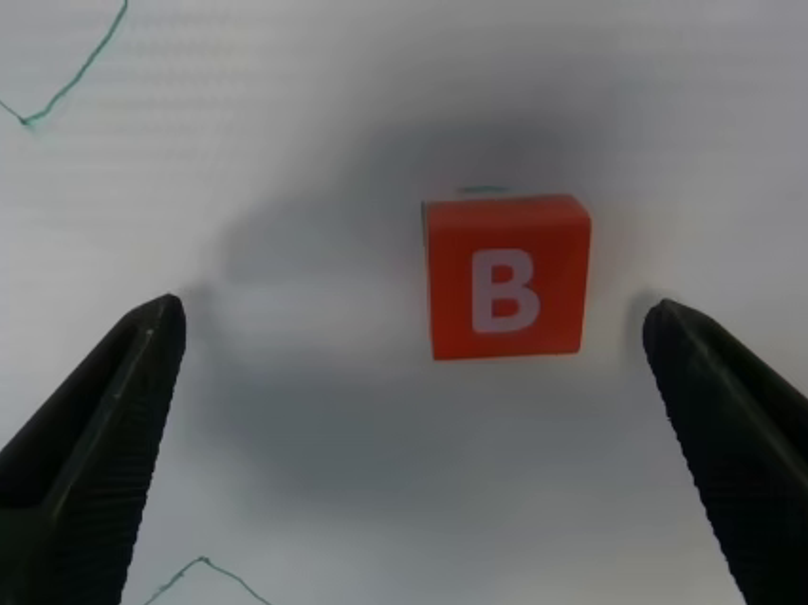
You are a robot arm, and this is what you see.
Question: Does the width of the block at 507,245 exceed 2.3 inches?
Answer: no

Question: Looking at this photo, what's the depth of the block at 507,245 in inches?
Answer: 4.4 inches

